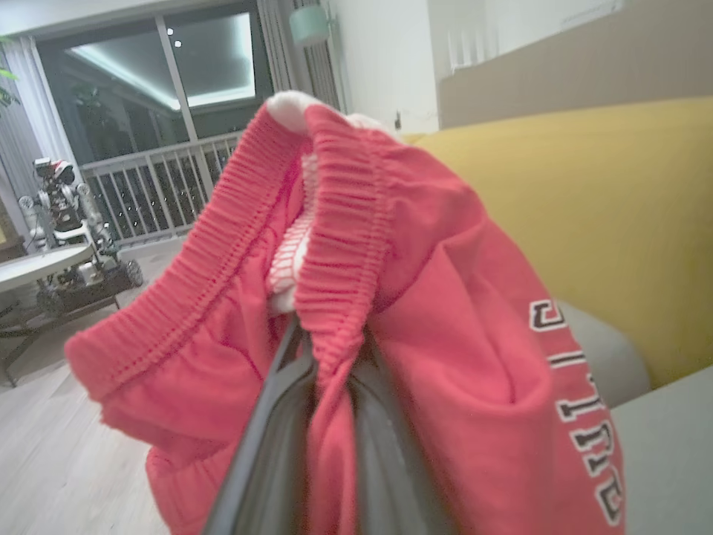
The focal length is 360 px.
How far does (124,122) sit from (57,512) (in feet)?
11.765

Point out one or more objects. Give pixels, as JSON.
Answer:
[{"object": "ribbed waistband", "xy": [332, 193]}]

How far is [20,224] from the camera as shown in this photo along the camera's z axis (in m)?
2.536

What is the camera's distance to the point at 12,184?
279.3 cm

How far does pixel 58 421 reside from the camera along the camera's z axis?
116.5cm

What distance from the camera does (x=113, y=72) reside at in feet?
10.612

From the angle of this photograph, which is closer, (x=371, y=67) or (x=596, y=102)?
(x=596, y=102)

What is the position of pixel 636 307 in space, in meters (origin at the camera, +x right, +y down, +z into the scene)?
(0.483, 0.070, 0.651)

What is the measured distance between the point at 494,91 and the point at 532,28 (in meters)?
0.333

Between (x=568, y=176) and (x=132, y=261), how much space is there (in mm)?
2861

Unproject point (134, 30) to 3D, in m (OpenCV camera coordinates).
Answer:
(-2.031, -2.179, 3.174)

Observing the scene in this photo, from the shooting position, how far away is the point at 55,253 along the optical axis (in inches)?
73.80

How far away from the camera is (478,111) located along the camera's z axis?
1.508 metres

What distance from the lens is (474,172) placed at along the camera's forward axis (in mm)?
1053

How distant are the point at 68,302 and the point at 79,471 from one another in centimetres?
168.6

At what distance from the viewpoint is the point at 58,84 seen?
311.8cm

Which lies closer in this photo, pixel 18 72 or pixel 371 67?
pixel 371 67

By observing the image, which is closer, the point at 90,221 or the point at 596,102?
the point at 596,102
